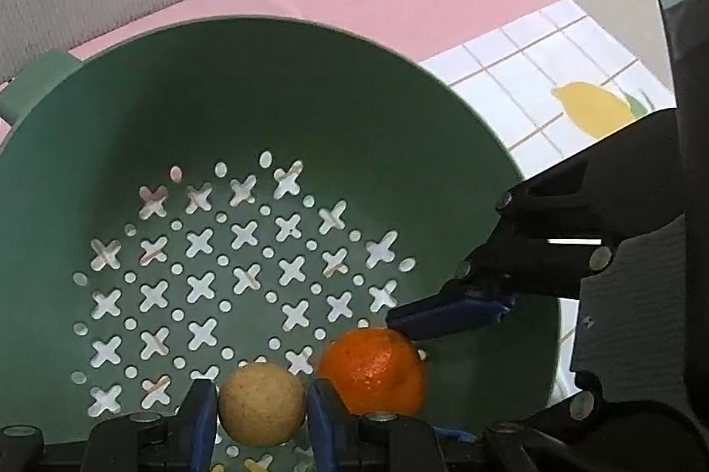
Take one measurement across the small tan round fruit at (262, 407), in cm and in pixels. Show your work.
Actual size ~ 2.2 cm
Opposite edges: (262, 362), (262, 447)
Size in pixels = 447 - 362 = 85 px
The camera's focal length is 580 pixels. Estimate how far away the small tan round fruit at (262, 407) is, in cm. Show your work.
Distance = focal length * actual size / size in pixels = 580 * 2.2 / 85 = 15.0 cm
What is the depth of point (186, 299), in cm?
23.7
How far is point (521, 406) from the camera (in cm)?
17.3
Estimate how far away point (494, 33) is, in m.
0.320
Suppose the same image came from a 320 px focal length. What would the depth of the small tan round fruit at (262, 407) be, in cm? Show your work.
Distance = focal length * actual size / size in pixels = 320 * 2.2 / 85 = 8.3 cm
